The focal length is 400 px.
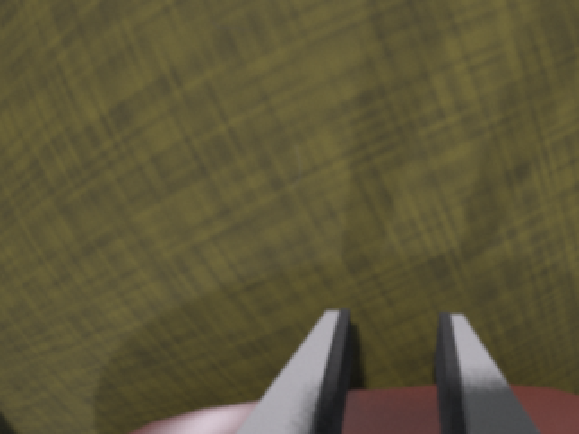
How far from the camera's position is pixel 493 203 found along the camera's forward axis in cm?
8.3

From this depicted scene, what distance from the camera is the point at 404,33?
0.069 metres

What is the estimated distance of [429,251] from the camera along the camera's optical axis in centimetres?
8.9

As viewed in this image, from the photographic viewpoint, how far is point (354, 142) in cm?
8.0

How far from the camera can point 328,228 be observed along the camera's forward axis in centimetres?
8.8

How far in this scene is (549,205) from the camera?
8.2 cm

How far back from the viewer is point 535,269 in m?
0.090

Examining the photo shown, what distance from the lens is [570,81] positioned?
69 mm

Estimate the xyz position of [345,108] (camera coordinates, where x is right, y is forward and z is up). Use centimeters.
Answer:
(1.1, 7.7, 2.2)

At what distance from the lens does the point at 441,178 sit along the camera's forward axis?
0.267 ft
